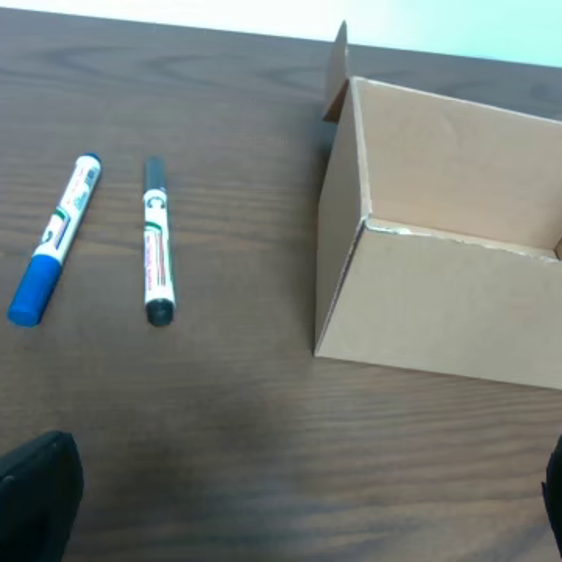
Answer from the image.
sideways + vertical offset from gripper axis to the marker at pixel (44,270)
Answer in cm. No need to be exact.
It's 14 centimetres left and 4 centimetres down.
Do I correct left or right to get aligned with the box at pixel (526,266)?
The answer is right.
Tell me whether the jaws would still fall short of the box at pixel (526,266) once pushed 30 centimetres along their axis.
No
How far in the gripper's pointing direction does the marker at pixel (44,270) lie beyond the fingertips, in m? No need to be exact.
Still 0.17 metres.
